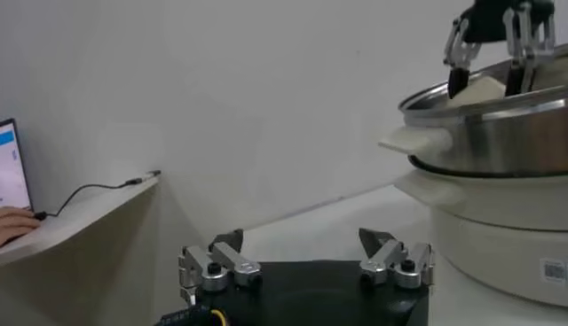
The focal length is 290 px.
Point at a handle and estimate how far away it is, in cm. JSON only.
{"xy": [414, 141], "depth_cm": 29.5}
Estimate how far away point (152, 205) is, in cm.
74.3
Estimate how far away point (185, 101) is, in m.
0.677
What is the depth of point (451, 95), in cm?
36.4
